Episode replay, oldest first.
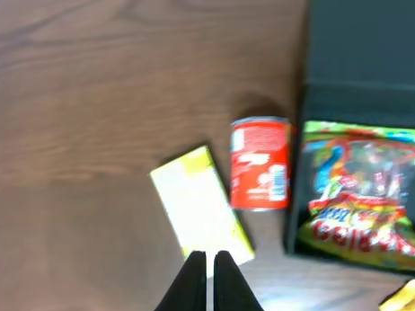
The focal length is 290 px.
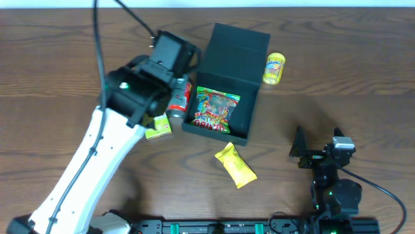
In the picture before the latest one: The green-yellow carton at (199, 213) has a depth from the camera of 35.4 cm.
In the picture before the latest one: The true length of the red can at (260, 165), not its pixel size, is 10.1 cm.
